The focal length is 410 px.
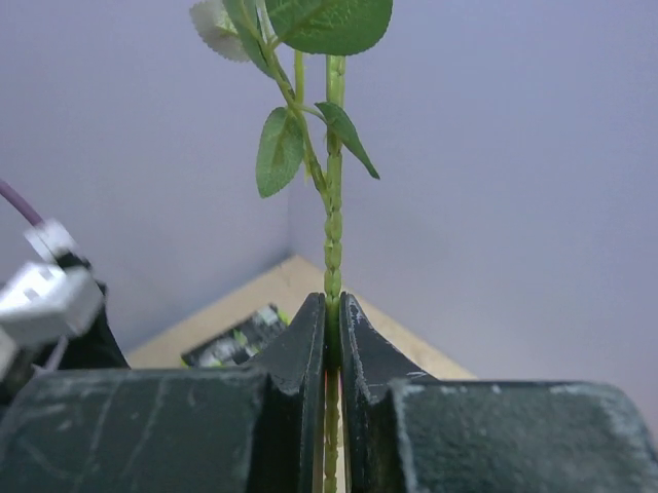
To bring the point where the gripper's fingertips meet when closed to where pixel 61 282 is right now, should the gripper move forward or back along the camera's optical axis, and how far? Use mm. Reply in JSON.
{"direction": "forward", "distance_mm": 90}

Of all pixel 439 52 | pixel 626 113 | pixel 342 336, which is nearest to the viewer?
pixel 342 336

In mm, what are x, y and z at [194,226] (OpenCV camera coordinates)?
(-252, -47, 713)

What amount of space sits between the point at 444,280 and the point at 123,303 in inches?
21.29

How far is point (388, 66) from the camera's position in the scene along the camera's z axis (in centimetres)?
57.9

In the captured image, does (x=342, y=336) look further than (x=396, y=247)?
No

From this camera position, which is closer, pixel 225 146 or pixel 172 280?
pixel 225 146

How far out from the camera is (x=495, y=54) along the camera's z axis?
1.559 feet

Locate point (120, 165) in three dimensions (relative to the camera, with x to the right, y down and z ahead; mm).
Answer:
(-304, -122, 564)

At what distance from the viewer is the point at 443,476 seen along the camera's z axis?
2.9cm

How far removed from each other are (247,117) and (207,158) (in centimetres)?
9.8

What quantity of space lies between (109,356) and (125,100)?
350 mm

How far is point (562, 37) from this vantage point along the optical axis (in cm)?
42.2

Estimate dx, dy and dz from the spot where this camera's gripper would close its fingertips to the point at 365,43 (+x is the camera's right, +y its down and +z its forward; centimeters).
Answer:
(0.9, -7.3, -4.3)

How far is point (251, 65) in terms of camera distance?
25.11 inches

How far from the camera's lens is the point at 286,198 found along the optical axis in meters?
0.859

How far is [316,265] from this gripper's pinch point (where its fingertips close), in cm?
75.0

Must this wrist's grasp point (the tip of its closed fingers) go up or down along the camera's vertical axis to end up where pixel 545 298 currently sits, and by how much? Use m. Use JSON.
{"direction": "down", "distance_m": 0.046}

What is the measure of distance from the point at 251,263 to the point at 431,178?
444 mm

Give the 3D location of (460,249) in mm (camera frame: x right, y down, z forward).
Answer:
(190, -6, 626)

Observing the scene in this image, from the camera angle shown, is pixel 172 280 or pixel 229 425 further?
pixel 172 280

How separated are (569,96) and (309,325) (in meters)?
0.467

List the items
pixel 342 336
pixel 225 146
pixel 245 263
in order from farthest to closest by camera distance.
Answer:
pixel 245 263
pixel 225 146
pixel 342 336

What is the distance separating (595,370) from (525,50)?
430mm

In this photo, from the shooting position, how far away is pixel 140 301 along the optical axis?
2.311 ft

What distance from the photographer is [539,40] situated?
438 millimetres

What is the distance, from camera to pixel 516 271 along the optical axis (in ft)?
1.890
